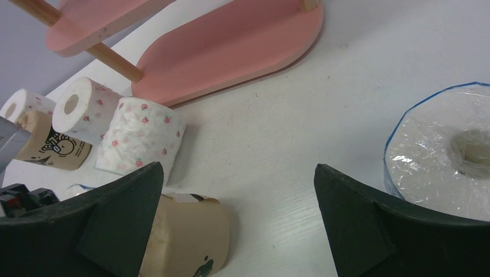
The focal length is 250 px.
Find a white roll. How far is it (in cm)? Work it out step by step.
Pixel: (87, 102)
Edges: (73, 137), (96, 82)
Size in pixels = √((96 - 73)² + (137 - 82)²) = 60 px
Actual size ≈ 10.3 cm
Depth = focal length · actual size / size in pixels = 250 · 10.3 / 60 = 42.9 cm
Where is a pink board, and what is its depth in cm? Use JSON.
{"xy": [245, 40], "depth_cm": 41.6}
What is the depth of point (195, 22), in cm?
49.9
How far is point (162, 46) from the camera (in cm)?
52.1
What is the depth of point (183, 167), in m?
0.420
